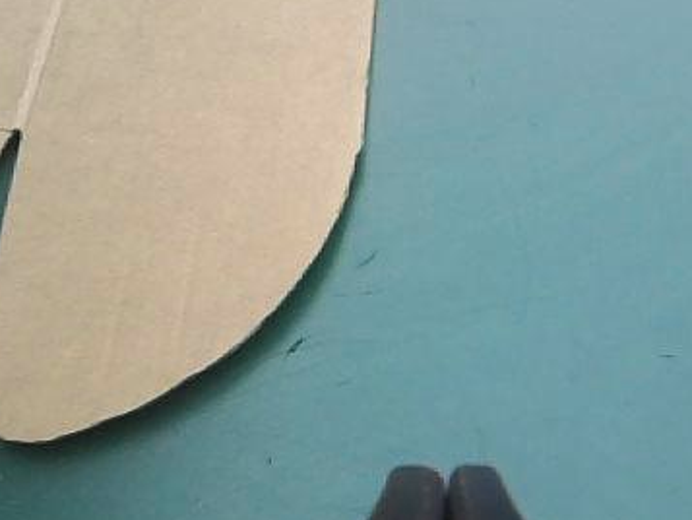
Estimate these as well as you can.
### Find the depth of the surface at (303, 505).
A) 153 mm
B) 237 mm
B

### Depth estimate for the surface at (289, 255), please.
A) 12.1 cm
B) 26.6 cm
B

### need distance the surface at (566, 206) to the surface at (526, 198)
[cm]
1.2 cm.

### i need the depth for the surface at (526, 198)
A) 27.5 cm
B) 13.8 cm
A

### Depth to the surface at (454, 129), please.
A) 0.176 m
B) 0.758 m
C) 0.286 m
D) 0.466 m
C

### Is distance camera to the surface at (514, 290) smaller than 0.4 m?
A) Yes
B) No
A

